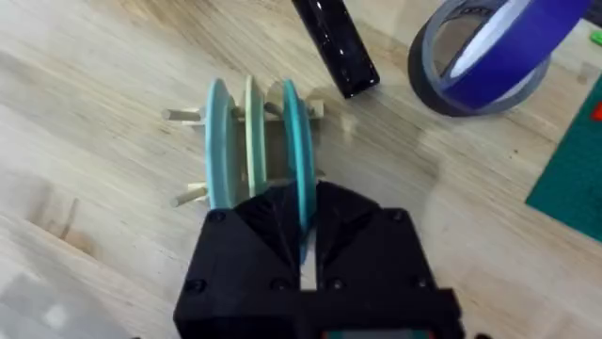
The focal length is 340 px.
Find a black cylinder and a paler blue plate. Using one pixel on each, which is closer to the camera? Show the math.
Black cylinder: pixel (334, 43), depth: about 27.3 cm
Paler blue plate: pixel (217, 141), depth: about 21.2 cm
Depths: 21.2 < 27.3
Answer: paler blue plate
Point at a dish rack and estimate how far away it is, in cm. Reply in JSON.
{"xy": [188, 115], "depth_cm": 28.7}
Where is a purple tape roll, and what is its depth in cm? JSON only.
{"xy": [499, 47], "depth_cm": 18.7}
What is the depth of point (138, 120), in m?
0.33
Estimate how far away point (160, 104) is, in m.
0.32
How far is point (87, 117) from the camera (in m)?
0.33
